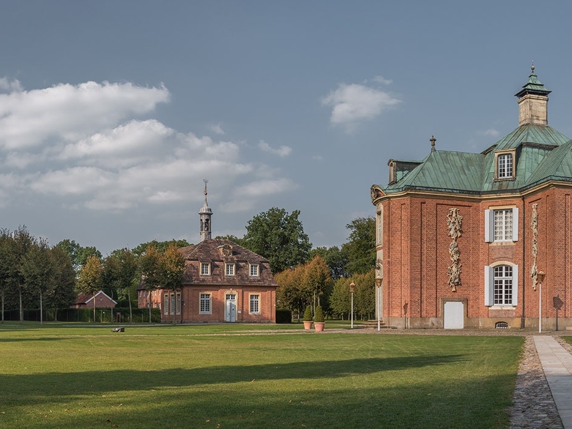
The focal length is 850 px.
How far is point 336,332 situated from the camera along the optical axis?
146ft

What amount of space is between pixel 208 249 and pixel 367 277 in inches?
559

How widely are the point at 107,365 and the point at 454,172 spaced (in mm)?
33951

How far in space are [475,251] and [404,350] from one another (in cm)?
2273

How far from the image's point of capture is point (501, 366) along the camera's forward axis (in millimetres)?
21053

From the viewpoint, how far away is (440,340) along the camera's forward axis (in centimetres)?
3516

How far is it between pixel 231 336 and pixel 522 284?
727 inches

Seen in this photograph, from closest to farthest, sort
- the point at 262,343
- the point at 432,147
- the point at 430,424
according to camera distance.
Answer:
the point at 430,424, the point at 262,343, the point at 432,147

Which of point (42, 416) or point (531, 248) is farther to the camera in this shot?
point (531, 248)

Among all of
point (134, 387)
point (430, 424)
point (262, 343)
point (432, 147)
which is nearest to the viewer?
point (430, 424)

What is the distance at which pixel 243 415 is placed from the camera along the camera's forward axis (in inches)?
479

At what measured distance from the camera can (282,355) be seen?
83.8 ft

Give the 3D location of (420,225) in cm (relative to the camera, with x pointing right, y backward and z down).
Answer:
(781, -4916, 64)

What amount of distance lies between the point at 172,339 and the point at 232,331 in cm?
1057

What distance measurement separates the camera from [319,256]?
79.9 m

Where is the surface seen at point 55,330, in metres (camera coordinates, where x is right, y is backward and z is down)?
(-11.61, -45.39, 5.92)

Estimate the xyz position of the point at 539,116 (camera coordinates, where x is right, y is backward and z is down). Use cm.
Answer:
(1659, -5451, -644)

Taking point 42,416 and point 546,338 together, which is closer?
point 42,416

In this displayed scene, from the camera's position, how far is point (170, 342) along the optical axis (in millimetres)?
33013

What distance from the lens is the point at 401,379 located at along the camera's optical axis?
17.5 metres

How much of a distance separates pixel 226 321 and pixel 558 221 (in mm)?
36513

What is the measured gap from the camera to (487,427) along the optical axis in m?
10.8

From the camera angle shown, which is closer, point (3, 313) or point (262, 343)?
point (262, 343)
